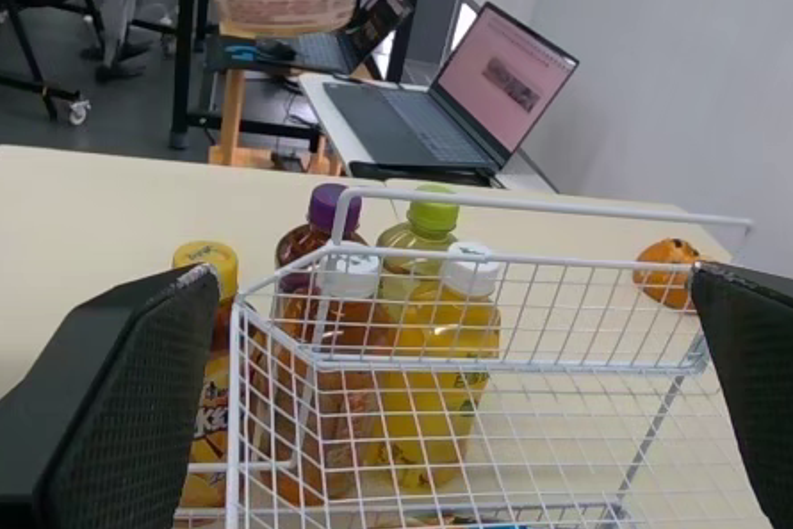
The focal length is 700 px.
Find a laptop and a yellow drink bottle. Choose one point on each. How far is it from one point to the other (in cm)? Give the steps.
Laptop: at (464, 123), depth ≈ 127.8 cm
Yellow drink bottle: at (451, 319), depth ≈ 36.0 cm
Offset in the image plane ≈ 24.3 cm
Depth offset = 127.8 - 36.0 = 91.8 cm
Total distance = sqrt(offset in the image plane^2 + depth offset^2) = sqrt(24.3^2 + 91.8^2) = 95.0 cm
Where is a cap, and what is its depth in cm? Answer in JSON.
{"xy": [471, 278], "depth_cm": 34.6}
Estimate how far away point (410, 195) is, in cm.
29.7
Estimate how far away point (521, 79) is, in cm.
120.9
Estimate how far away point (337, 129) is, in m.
1.153
